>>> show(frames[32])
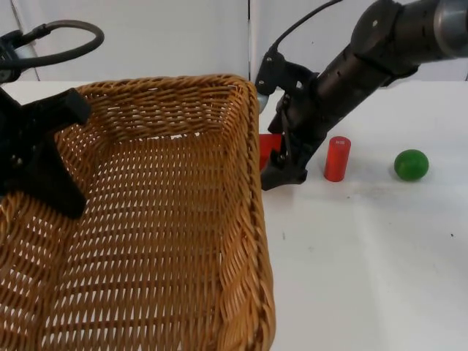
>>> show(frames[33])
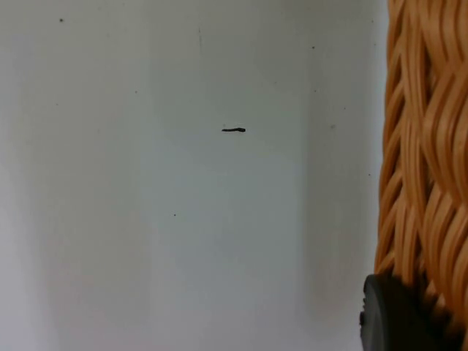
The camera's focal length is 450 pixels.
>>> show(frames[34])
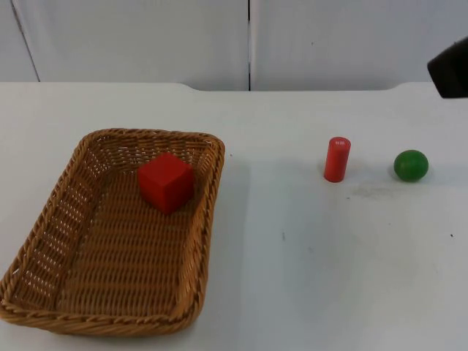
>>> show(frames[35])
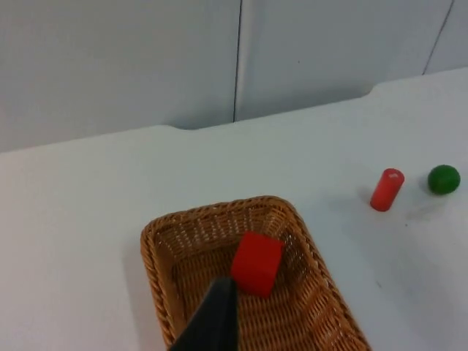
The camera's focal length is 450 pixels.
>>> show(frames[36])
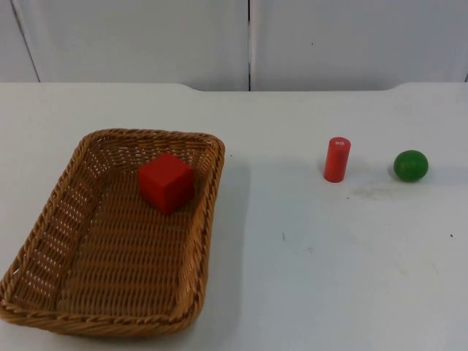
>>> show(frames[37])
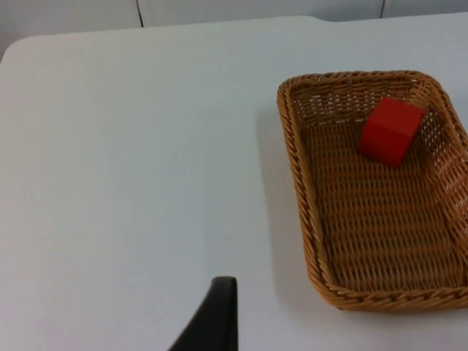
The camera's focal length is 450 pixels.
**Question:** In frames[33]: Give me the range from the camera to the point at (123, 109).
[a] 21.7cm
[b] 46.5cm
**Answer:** [a] 21.7cm

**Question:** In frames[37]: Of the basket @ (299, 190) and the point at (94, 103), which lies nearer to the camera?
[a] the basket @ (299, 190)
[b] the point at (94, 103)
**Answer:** [a] the basket @ (299, 190)

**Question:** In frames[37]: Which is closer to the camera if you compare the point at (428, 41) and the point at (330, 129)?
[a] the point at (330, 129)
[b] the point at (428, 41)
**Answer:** [a] the point at (330, 129)

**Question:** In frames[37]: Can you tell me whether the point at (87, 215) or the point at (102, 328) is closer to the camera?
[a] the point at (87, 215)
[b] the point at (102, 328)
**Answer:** [b] the point at (102, 328)

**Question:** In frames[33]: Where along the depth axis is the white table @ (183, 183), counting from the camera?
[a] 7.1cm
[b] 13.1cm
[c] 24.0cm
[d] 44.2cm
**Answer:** [c] 24.0cm

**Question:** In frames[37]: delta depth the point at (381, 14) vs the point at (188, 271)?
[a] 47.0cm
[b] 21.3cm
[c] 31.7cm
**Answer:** [c] 31.7cm

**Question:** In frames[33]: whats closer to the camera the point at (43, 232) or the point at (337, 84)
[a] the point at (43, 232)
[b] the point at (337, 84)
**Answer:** [a] the point at (43, 232)

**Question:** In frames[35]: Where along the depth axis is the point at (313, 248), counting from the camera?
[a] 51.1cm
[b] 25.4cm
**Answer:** [a] 51.1cm

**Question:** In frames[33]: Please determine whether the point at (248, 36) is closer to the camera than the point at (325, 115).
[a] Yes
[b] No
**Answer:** [a] Yes

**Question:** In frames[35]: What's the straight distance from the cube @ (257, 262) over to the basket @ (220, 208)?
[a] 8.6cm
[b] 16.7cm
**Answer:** [a] 8.6cm

